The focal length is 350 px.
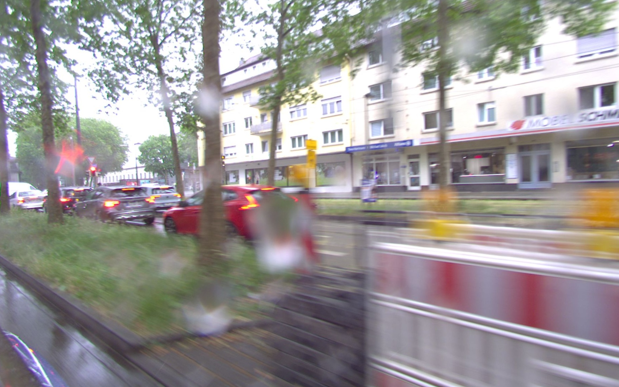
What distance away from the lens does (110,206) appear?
39.7ft

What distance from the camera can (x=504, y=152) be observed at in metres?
24.0

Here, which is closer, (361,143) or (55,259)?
(55,259)

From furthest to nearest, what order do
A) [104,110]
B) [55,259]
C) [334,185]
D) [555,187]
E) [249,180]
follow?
[249,180] > [334,185] > [104,110] > [555,187] > [55,259]

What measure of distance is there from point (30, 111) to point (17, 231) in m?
20.2

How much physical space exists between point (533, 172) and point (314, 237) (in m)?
17.8

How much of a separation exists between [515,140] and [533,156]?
136 centimetres

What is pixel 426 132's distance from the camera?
25.0 m

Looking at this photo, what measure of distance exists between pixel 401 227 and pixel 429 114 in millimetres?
23197

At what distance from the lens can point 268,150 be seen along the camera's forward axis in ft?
118

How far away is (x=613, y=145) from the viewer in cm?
1838

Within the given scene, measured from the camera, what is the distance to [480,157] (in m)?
25.8

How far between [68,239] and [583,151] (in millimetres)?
28562

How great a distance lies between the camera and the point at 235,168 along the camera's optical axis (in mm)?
39987

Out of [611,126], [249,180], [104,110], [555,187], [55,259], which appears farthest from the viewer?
[249,180]

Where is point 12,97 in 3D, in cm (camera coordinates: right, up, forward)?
(-1951, 614, 2335)

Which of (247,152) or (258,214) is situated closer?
(258,214)

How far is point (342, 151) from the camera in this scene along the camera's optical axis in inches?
1175

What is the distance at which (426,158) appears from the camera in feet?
82.1

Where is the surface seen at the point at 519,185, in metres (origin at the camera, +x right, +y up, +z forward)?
(12.82, 0.49, 21.30)

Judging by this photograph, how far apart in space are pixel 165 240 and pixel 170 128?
1520 centimetres

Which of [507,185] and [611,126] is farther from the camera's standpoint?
[507,185]

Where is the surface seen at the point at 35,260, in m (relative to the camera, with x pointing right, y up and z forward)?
(-4.68, -1.10, 6.12)
